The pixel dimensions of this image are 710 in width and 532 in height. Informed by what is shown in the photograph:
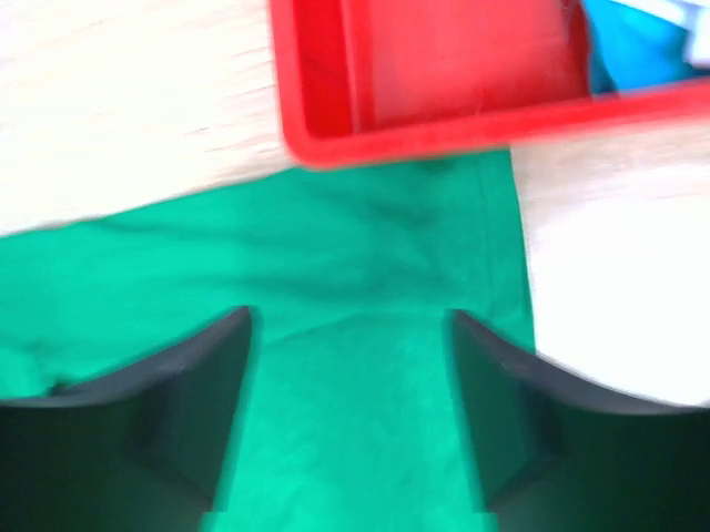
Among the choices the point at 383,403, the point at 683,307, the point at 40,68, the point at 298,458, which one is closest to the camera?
the point at 683,307

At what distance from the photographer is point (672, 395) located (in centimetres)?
25.7

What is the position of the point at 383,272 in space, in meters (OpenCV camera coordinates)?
(0.018, 0.005, 0.296)

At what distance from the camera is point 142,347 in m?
0.361

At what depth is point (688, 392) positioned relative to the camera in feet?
0.834

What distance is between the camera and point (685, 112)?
0.173 m

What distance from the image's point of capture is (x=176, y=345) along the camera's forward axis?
104 millimetres

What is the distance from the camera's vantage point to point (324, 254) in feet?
1.005

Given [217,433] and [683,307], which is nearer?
[217,433]

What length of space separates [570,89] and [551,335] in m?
0.148

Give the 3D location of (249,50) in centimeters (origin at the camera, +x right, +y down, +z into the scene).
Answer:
(-7.6, -15.3, 30.6)

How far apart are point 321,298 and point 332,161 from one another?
0.120 m

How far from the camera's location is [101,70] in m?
0.344

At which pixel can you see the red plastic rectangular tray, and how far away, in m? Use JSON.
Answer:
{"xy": [388, 137], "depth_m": 0.208}

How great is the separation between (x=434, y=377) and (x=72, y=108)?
0.360m

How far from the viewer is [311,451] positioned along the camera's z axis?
32.9 cm

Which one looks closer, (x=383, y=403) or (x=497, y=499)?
(x=497, y=499)

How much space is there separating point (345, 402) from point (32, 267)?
1.014ft
